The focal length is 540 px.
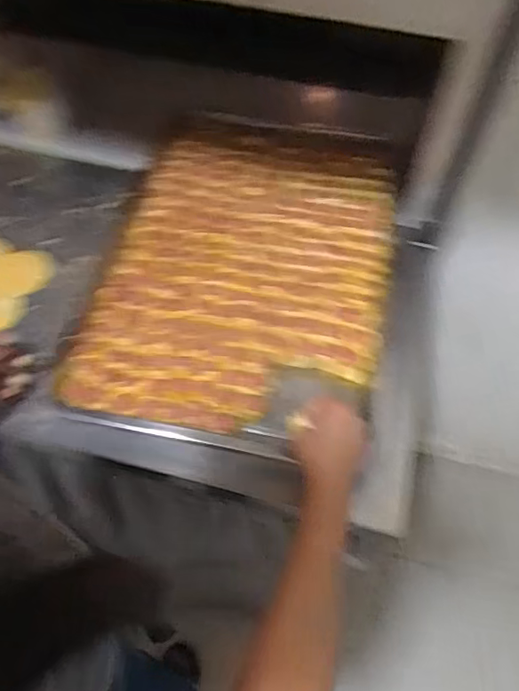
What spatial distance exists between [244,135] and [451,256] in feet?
1.433

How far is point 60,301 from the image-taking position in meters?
0.751

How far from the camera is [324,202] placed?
2.726 feet

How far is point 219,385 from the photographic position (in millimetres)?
648

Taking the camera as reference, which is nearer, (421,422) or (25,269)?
(25,269)

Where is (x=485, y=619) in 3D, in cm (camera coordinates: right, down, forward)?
(52.7, 63.9, 127.0)

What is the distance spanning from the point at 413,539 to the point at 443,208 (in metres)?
0.873

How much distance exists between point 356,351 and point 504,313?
1.842 ft

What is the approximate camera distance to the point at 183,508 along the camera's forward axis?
71.9 centimetres

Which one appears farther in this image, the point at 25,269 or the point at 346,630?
the point at 346,630

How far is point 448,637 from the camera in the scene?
1.254 meters

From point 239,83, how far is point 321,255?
567 mm

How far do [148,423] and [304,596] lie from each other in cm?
26.6

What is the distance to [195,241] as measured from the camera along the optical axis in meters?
0.775

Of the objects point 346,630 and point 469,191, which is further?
point 346,630

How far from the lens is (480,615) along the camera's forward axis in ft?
4.183

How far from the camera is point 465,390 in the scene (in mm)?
1291

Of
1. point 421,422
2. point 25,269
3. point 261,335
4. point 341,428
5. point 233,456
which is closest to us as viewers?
point 341,428

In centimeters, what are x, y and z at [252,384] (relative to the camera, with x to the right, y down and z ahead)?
(-0.8, 4.6, 64.8)

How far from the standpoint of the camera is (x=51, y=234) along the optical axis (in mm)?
816

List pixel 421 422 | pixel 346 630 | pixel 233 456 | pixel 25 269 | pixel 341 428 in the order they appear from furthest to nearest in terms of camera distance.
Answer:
1. pixel 421 422
2. pixel 346 630
3. pixel 25 269
4. pixel 233 456
5. pixel 341 428

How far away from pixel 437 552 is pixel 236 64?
1.207 metres

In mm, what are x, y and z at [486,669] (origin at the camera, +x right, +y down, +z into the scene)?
(508, 724, 1218)
